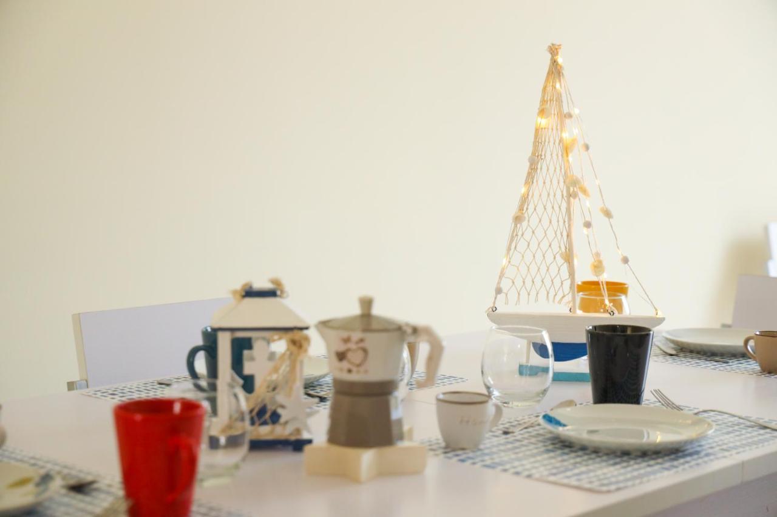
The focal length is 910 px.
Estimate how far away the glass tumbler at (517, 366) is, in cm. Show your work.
Opposite edges: (517, 325), (517, 407)
Real span ≈ 11.3 cm
Apparent span = 407 - 325 = 82 px
Depth = focal length · real span / apparent span = 910 · 11.3 / 82 = 125.4 cm
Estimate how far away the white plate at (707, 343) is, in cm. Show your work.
Opposite edges: (662, 333), (753, 333)
Real span ≈ 17.9 cm
Apparent span = 753 - 662 = 91 px
Depth = focal length · real span / apparent span = 910 · 17.9 / 91 = 179.0 cm
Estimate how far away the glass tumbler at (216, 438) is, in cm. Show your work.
Opposite edges: (193, 380), (226, 481)
Real span ≈ 11.1 cm
Apparent span = √((226 - 193)² + (481 - 380)²) = 106 px
Depth = focal length · real span / apparent span = 910 · 11.1 / 106 = 95.3 cm
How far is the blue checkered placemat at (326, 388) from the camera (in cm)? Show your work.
Opposite edges: (316, 402), (464, 378)
Real span ≈ 23.4 cm
Apparent span = √((464 - 316)² + (402 - 378)²) = 150 px
Depth = focal length · real span / apparent span = 910 · 23.4 / 150 = 142.0 cm
